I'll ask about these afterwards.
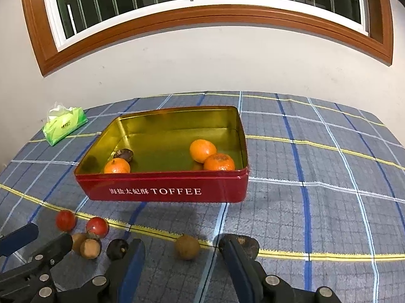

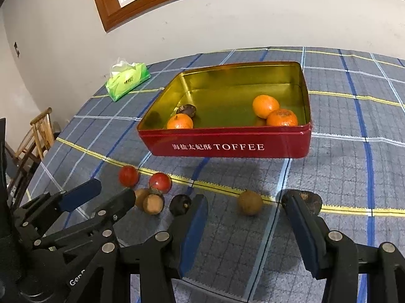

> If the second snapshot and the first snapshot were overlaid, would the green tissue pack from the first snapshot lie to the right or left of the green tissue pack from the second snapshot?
left
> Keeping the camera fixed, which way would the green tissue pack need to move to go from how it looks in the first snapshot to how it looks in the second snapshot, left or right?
right
